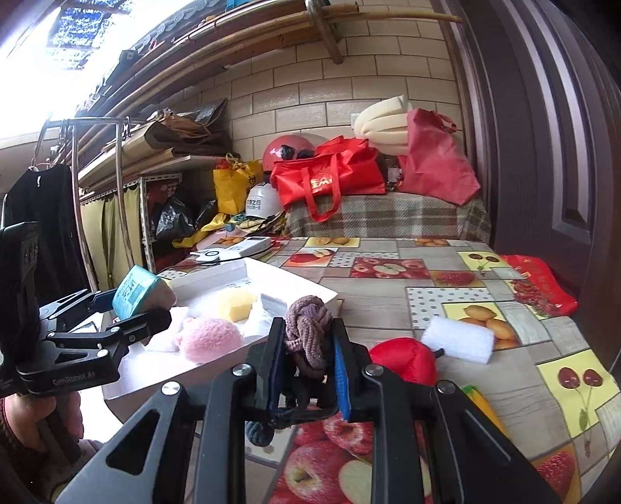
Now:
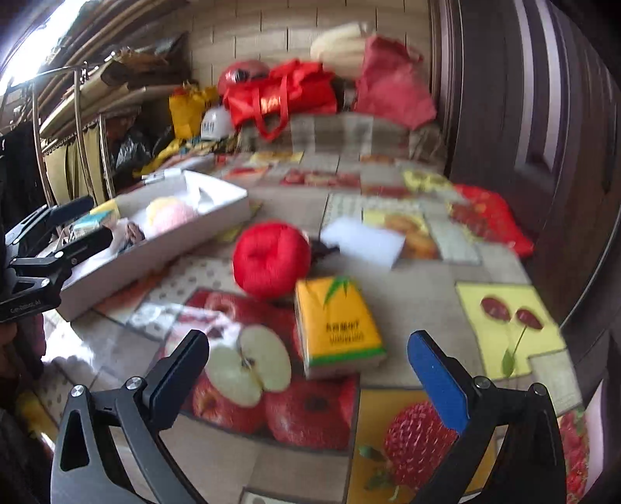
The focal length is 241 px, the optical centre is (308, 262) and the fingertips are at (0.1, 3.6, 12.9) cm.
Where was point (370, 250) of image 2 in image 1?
[468, 348]
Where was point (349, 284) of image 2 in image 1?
[473, 390]
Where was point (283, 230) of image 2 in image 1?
[416, 347]
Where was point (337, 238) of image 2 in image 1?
[438, 340]
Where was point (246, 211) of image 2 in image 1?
[333, 311]
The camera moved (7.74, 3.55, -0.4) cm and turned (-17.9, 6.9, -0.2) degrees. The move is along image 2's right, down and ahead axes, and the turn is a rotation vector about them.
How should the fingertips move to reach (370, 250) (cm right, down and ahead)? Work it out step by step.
Same point in image 1: (468, 348)
Lens distortion: too large to triangulate
Depth ≈ 23.4 cm
Right of the camera ≈ 6.3 cm
Down from the camera ≈ -1.2 cm
Offset = (right, down, depth) - fingertips = (6.3, -1.2, 23.4) - (0.1, 3.6, 12.9) = (6.2, -4.8, 10.5) cm
Between the fingers? no
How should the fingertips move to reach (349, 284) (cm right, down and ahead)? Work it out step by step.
Same point in image 1: (473, 390)
Lens distortion: too large to triangulate
Depth ≈ 16.9 cm
Right of the camera = (x - centre x) * depth / focal length = (349 - 308) * 16.9 / 241 = 2.9 cm
Down from the camera = (y - centre y) * depth / focal length = (284 - 262) * 16.9 / 241 = 1.5 cm
Offset = (right, down, depth) - fingertips = (2.9, 1.5, 16.9) - (0.1, 3.6, 12.9) = (2.8, -2.1, 4.0) cm
Between the fingers? no
